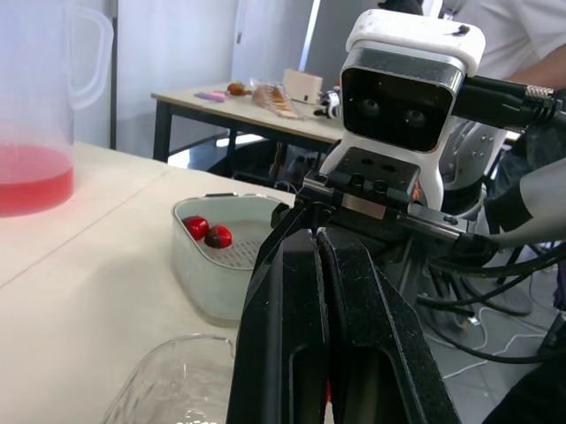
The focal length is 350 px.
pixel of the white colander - 213,266
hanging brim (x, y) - no hanging brim visible
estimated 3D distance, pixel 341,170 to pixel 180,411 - 21.8 centimetres
